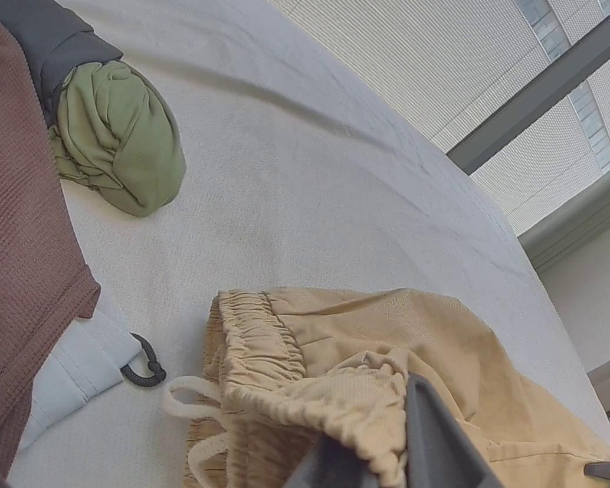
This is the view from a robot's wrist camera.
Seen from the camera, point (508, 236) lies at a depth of 109 cm.
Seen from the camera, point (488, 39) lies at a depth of 93 cm.
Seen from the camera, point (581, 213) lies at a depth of 131 cm.
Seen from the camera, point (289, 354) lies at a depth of 12 cm.
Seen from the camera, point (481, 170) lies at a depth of 132 cm.
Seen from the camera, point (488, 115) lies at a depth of 119 cm.
